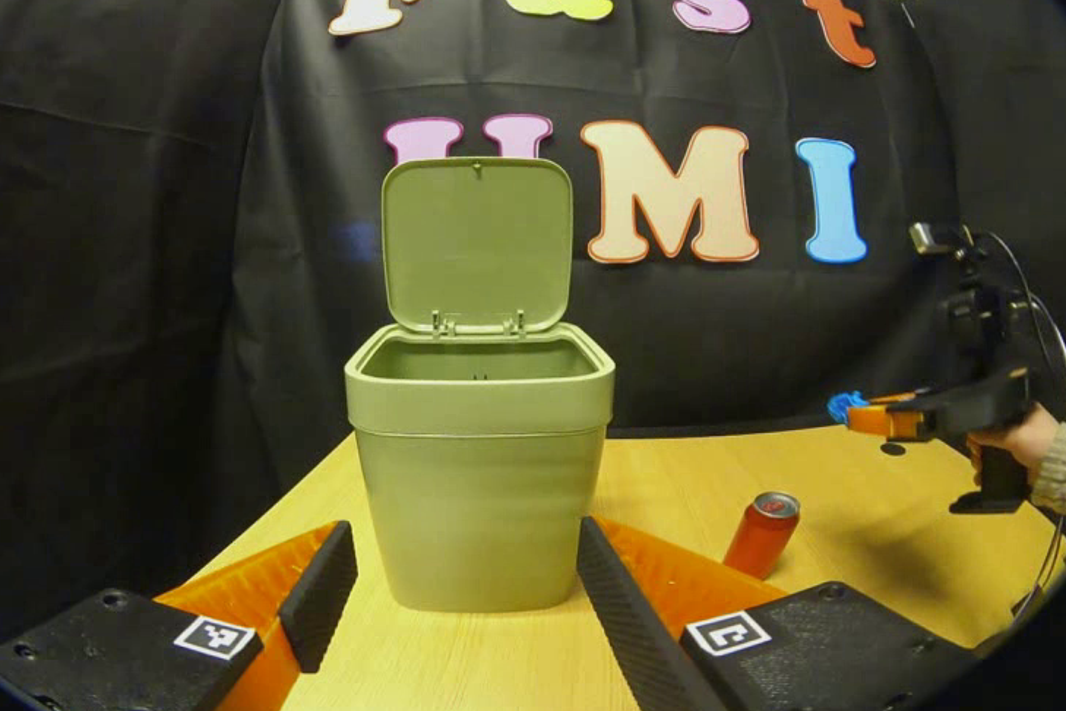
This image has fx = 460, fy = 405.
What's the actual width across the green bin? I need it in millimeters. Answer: 180
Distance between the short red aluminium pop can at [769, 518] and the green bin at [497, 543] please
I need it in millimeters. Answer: 261
